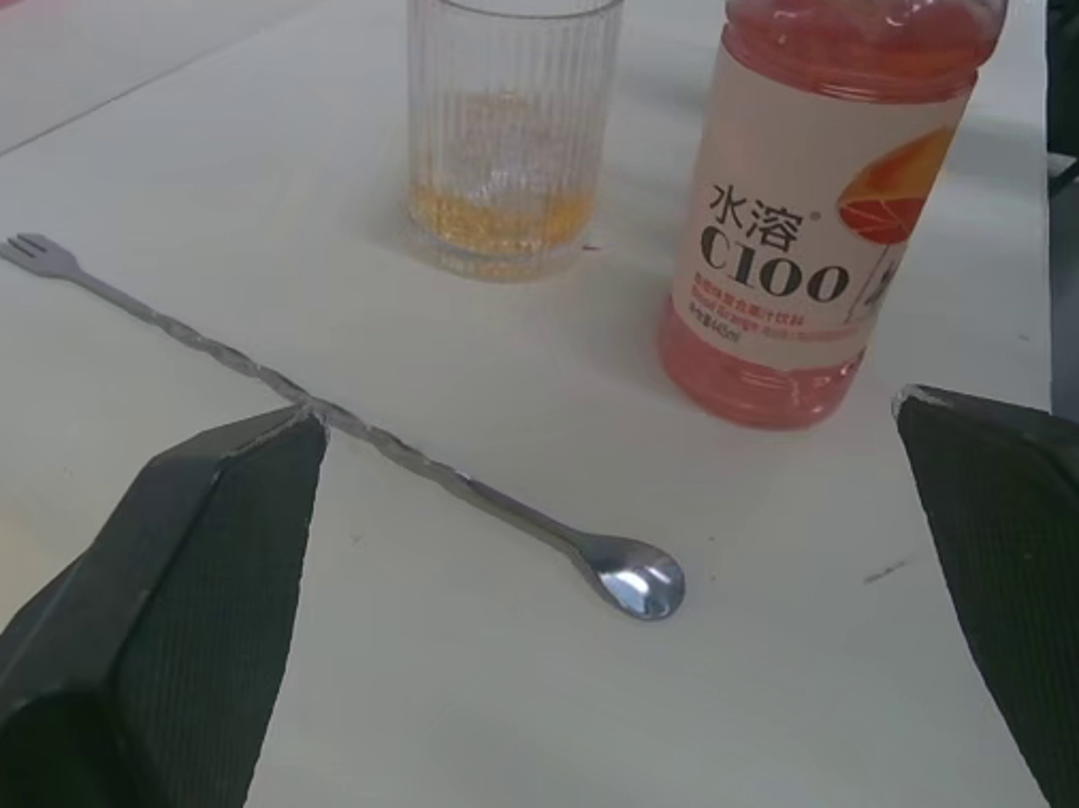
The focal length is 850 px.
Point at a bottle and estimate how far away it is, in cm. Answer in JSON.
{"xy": [866, 1], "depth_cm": 19.0}
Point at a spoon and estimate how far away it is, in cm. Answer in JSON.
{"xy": [634, 576], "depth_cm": 20.8}
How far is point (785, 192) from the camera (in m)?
0.217
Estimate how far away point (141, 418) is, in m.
0.235
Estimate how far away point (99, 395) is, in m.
0.241
